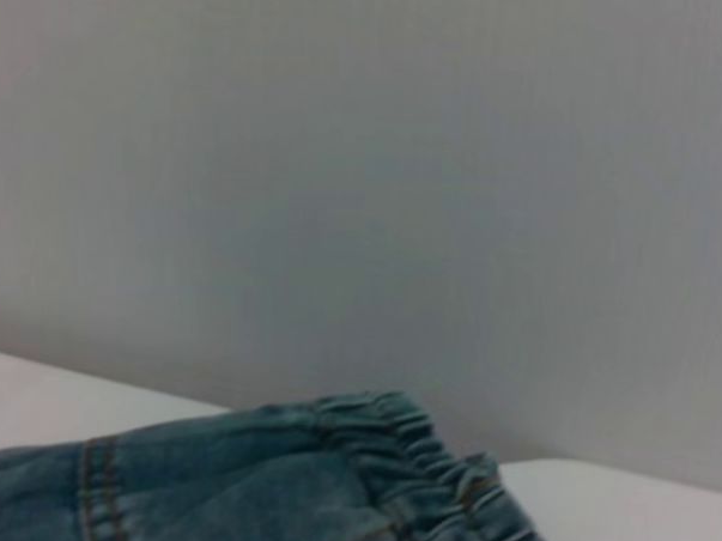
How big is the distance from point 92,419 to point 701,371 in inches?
10.57

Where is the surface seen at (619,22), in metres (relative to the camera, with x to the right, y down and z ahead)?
(0.087, -0.084, 0.246)

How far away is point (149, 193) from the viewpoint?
34.8 cm

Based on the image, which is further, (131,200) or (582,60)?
(131,200)

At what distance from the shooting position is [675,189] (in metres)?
0.26

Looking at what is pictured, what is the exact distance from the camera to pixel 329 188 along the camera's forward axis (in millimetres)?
311

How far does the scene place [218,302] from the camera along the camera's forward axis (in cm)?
36.0

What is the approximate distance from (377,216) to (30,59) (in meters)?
0.18

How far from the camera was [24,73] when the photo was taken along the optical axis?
34.4 centimetres

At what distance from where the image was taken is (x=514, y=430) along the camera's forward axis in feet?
1.07

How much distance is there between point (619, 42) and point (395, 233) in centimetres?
11.4

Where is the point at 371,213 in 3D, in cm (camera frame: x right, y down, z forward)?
(0.5, -2.4, 30.8)

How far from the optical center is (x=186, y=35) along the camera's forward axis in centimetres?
30.6

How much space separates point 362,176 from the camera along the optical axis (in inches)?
11.92

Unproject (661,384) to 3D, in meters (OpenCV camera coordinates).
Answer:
(0.121, 0.046, 0.292)

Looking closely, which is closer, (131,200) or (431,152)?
(431,152)

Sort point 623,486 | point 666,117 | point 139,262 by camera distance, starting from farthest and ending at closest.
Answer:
point 139,262, point 623,486, point 666,117

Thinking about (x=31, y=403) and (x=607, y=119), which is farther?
(x=31, y=403)

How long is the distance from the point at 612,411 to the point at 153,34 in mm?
250

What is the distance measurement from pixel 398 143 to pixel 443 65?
3.6 cm

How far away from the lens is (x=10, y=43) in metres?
0.34

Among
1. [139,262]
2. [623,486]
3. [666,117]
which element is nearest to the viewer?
[666,117]
